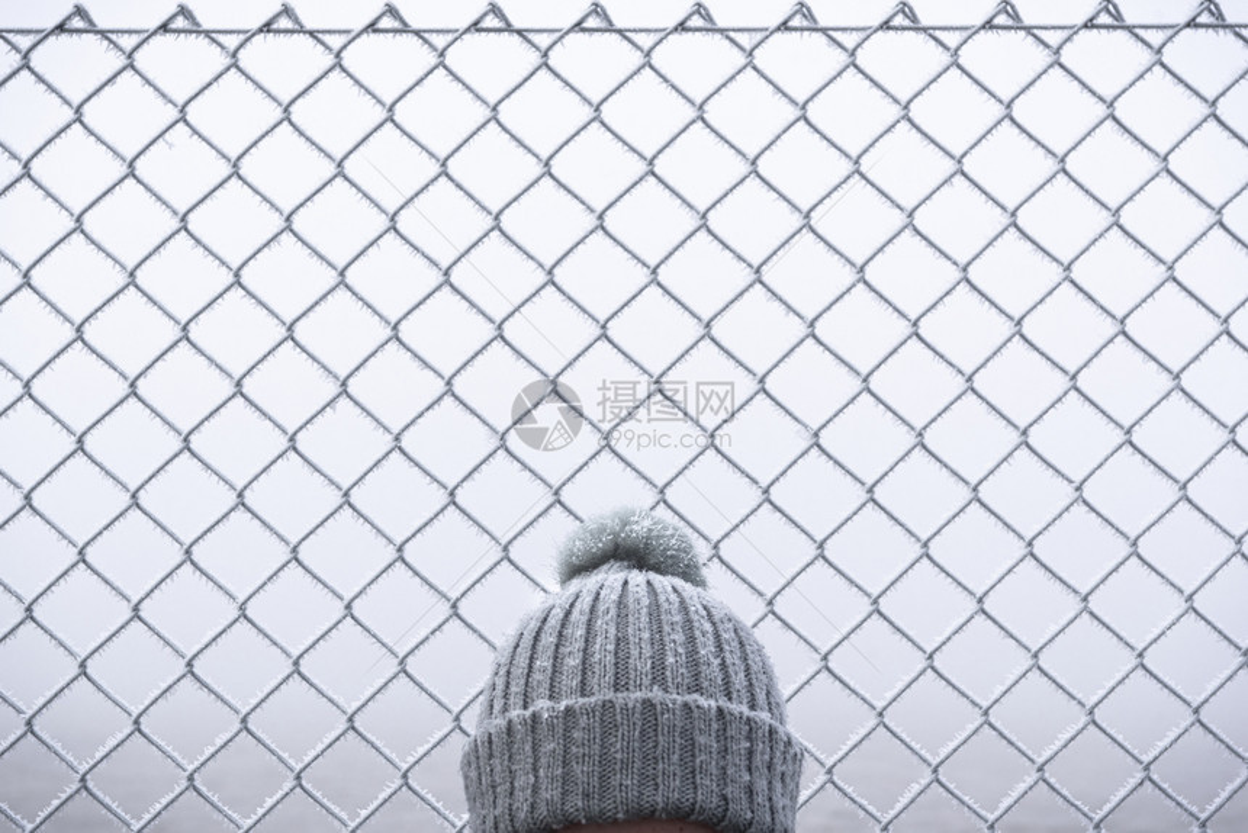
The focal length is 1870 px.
Input: What's the camera depth reading for the pom pom on hat, in metres?
Output: Approx. 1.128 metres.
Input: Next, the distance between point (650,539) and the pom pom on hat at (630,547). (in metres)
Output: Approx. 0.014 metres.
Input: Is the camera more than 0.5 metres away from point (681,632)? Yes or no?
Output: Yes.
Input: distance camera point (614,716)
(in metres)
Output: Approx. 1.043 metres.
Input: Give me the direct distance from point (662,630) to point (681,632). (in metres)
Output: Approx. 0.011 metres.
